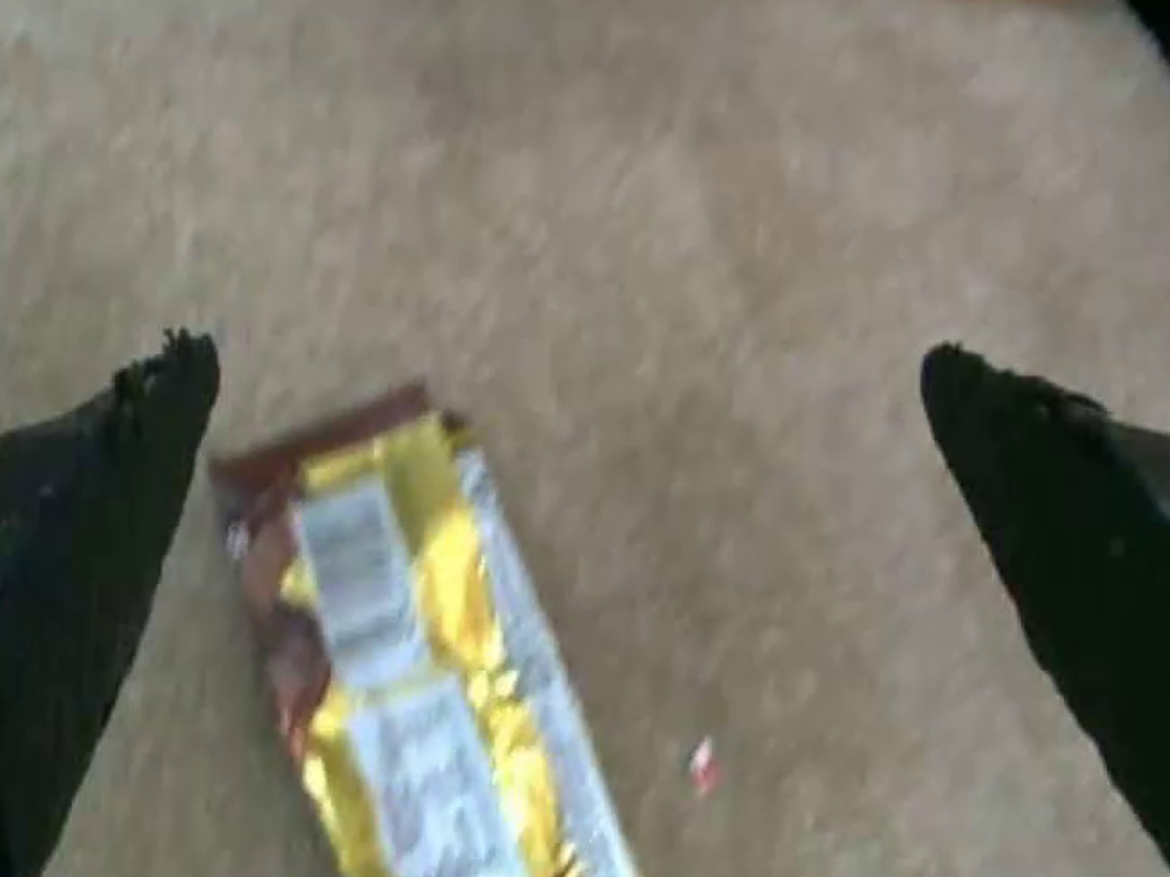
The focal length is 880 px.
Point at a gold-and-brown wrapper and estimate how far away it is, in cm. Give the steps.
Pixel: (432, 655)
Edges: (292, 754), (557, 648)
Span in the image = sqrt((557 - 292)^2 + (754 - 648)^2) = 285 px
True span: about 6.7 cm
Distance from the camera = focal length * true span / span in the image = 880 * 6.7 / 285 = 20.7 cm
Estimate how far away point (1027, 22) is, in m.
0.505
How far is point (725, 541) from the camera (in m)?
0.274
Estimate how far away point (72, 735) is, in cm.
8.2
